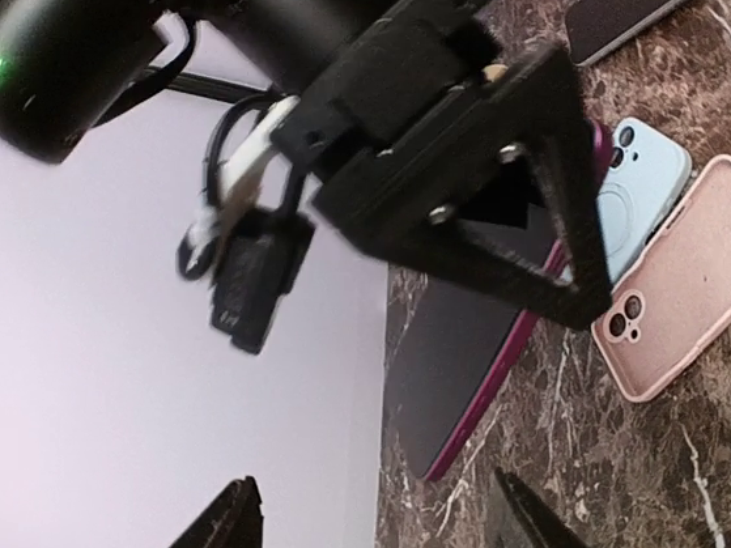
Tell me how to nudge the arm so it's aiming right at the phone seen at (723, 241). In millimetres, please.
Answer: I'd say 202 millimeters to the right and 17 millimeters up.
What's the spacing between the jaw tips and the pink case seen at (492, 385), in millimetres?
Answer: 62 millimeters away.
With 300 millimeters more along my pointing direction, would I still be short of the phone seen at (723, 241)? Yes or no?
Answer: no
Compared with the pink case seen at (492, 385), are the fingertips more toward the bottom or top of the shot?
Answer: The fingertips are closer to the bottom edge than the pink case seen at (492, 385).
